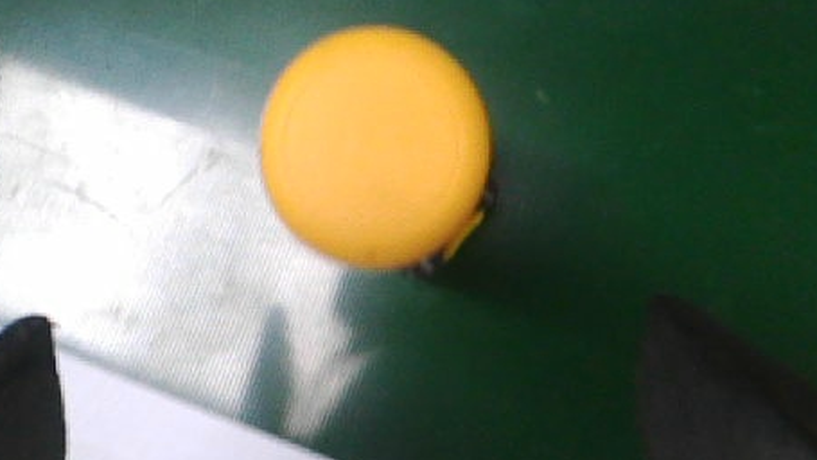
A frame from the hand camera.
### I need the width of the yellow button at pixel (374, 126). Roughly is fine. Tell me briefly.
Just about 3 cm.

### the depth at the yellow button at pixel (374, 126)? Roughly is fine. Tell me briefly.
About 13 cm from the camera.

